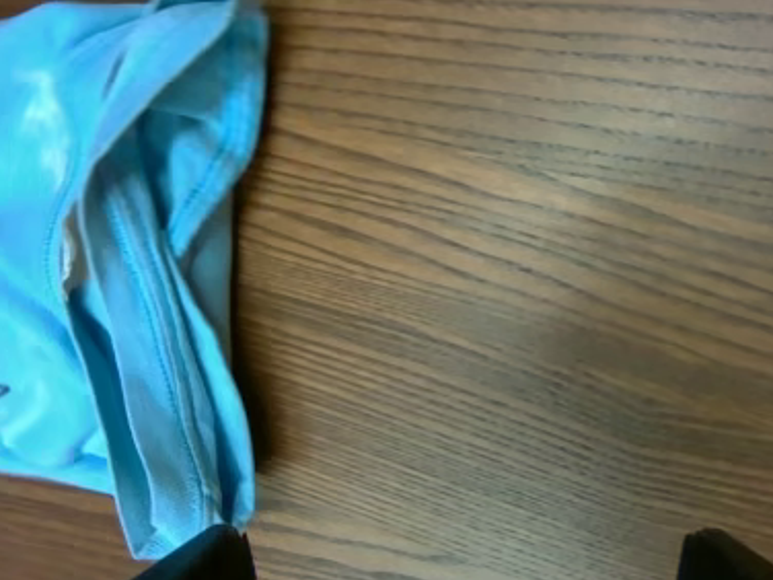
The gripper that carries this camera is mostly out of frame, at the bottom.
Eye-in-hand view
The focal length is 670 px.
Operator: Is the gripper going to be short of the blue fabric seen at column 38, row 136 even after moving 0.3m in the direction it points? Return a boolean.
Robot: False
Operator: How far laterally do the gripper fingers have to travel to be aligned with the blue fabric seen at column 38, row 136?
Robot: Left: 0.159m.
